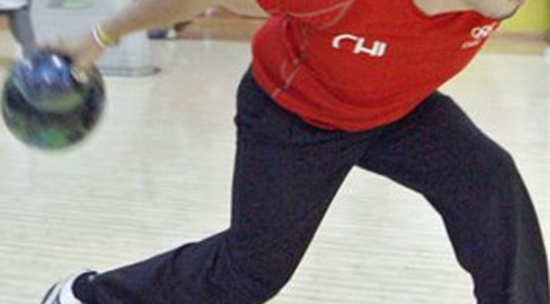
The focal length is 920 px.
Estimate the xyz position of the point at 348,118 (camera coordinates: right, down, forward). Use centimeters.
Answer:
(13, -6, 158)

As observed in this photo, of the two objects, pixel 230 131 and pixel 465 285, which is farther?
pixel 230 131

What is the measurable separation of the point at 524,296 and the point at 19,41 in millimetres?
4105

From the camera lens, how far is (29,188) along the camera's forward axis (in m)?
3.07

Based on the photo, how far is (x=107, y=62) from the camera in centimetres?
507

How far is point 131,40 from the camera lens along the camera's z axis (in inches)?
198

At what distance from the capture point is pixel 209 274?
5.46 ft

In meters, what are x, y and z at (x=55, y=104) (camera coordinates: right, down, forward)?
(-0.40, -0.09, 1.70)

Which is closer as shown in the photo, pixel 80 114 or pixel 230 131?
pixel 80 114

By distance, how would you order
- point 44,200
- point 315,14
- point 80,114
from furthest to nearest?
point 44,200 → point 80,114 → point 315,14

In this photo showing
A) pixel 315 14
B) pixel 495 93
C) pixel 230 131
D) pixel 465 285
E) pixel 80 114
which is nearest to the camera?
pixel 315 14

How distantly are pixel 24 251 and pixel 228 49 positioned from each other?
3.67 metres

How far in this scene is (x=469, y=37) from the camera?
1.50 meters

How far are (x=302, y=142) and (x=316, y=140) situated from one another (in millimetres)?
25

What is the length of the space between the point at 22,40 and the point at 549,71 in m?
2.97

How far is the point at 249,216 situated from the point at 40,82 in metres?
0.44

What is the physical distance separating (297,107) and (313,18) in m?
0.20

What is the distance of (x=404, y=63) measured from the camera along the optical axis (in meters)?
1.49

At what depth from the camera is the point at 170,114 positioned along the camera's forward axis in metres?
4.15

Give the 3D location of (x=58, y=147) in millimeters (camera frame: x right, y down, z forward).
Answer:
(-408, -10, 1782)

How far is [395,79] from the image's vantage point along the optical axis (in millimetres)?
1512

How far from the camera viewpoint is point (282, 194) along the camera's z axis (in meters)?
1.60
